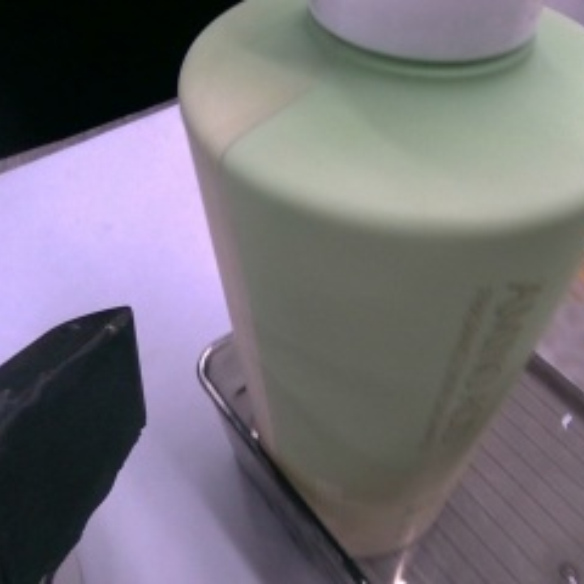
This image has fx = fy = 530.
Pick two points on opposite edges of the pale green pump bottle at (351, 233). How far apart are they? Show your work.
True span ≈ 7.1 cm
Edges: (188, 140), (536, 339)
Span in pixels = √((536 - 188)² + (339 - 140)²) = 401 px
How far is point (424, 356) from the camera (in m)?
0.091
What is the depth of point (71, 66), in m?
0.954
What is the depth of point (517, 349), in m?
0.100
